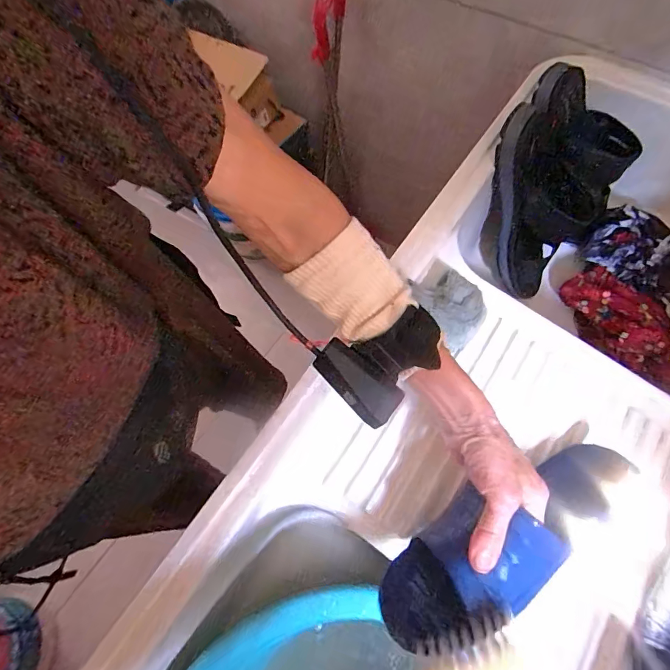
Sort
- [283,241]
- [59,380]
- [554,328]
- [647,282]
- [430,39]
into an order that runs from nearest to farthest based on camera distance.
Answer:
1. [59,380]
2. [283,241]
3. [554,328]
4. [647,282]
5. [430,39]

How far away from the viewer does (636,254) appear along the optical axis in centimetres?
56.9

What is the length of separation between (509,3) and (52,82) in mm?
669

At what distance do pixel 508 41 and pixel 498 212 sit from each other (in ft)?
1.012

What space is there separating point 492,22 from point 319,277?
603mm

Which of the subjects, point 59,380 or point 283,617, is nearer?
point 59,380

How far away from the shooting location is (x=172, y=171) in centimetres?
21.1

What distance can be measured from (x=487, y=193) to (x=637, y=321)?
27.4 centimetres

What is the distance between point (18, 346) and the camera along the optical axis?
21.0cm

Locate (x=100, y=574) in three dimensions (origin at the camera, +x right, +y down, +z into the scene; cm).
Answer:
(-67.1, 68.4, 135.6)

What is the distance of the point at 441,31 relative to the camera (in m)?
0.681

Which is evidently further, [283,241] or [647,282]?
[647,282]

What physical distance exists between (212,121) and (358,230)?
0.411 ft

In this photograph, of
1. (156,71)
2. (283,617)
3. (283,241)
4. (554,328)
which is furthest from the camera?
(554,328)

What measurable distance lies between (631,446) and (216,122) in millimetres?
520

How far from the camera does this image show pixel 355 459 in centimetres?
42.6

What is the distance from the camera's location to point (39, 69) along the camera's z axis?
15.4cm

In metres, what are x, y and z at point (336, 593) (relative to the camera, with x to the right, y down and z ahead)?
(0.005, 0.235, 0.409)

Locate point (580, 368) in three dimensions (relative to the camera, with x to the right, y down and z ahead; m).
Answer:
(0.282, 0.036, 0.455)

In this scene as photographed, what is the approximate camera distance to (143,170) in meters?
0.203

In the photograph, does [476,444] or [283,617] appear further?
[283,617]

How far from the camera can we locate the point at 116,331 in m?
0.253

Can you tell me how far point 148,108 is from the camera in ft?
0.610
